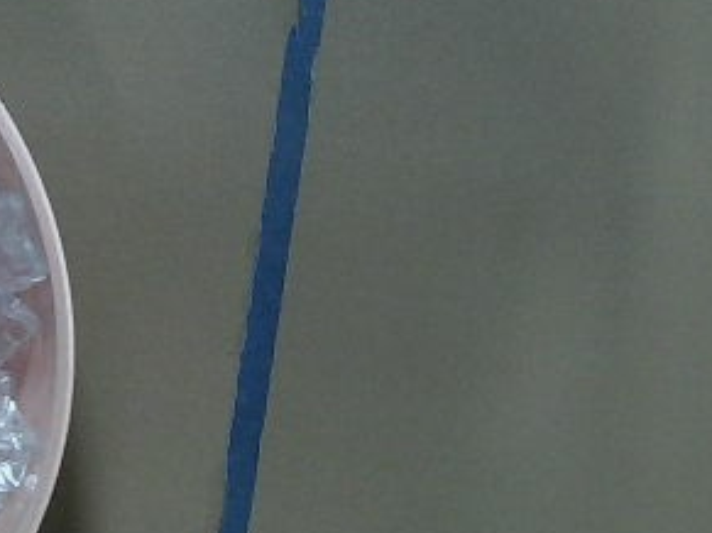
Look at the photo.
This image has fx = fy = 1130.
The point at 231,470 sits 34 centimeters from the camera.
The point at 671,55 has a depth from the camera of 36 centimeters.
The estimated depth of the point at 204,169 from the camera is 34 centimeters.
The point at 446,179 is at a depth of 35 centimeters.
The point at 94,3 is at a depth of 34 centimeters.
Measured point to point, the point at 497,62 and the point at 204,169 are 9 centimeters apart.
